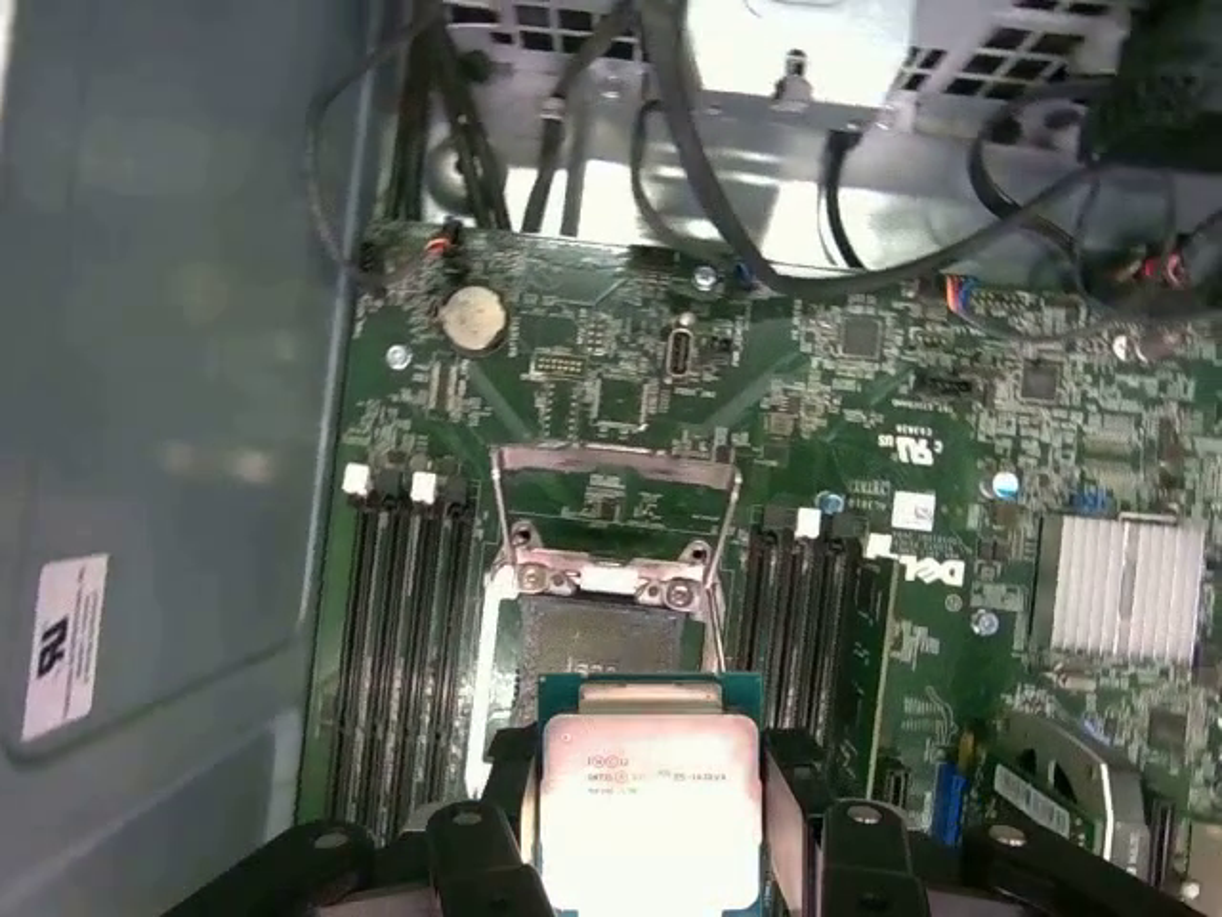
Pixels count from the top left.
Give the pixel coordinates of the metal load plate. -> (x=615, y=501)
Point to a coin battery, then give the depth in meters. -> (x=472, y=318), 0.24 meters
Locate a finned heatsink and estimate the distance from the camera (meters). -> (x=1125, y=595), 0.23 meters
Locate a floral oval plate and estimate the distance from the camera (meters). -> I can't answer that: there isn't a floral oval plate in the photo.
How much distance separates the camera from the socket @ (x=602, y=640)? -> Looks like 0.24 meters.
